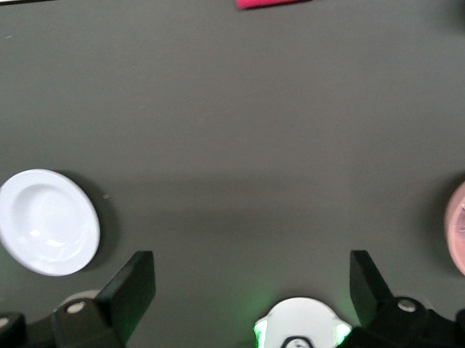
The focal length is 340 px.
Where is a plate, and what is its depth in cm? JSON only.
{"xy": [47, 221], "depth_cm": 68.5}
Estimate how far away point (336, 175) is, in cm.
57.5
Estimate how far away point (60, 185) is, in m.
0.63
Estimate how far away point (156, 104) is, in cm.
59.2
